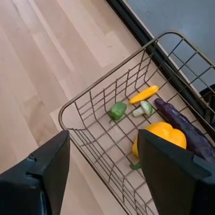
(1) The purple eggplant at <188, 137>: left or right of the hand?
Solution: Right
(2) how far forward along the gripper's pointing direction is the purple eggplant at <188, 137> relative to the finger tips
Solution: Around 7.5 inches
